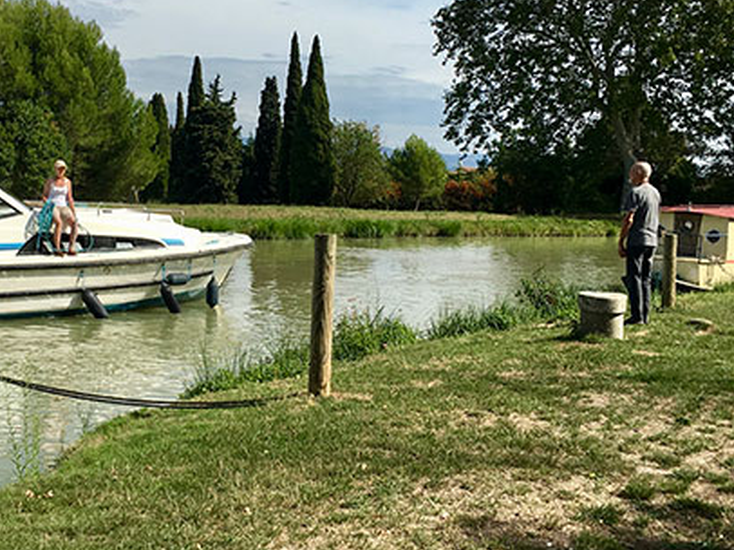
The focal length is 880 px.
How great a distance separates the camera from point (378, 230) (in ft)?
113

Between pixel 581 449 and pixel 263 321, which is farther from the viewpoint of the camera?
pixel 263 321

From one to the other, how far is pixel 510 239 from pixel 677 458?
30.7 meters

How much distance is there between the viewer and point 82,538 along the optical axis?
4812 millimetres

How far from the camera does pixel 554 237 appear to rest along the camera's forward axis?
1493 inches

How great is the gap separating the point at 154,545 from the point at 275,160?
53225 millimetres

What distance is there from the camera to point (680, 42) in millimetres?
38066

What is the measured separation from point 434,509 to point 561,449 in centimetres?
148

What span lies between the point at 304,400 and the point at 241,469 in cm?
193

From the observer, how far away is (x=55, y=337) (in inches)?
536

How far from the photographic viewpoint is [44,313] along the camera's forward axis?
15.1 metres

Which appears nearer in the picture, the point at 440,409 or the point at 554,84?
the point at 440,409

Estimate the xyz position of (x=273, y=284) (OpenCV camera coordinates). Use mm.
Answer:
(-2156, 226, 20159)

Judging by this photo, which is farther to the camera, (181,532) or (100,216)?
(100,216)

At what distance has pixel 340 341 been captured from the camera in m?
11.2

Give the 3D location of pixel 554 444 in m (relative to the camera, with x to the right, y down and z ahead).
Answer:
(1.31, 1.19, 6.50)

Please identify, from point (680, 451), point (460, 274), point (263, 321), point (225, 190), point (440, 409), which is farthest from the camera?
point (225, 190)

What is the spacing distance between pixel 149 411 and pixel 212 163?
45.5 m

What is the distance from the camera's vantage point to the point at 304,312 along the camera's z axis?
54.5ft

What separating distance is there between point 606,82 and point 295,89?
23.7 meters

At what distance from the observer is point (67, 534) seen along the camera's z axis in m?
4.88

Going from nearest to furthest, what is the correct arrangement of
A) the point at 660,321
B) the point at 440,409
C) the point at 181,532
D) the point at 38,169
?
the point at 181,532
the point at 440,409
the point at 660,321
the point at 38,169

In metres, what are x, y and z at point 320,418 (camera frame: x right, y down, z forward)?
(-0.38, 1.14, 7.11)
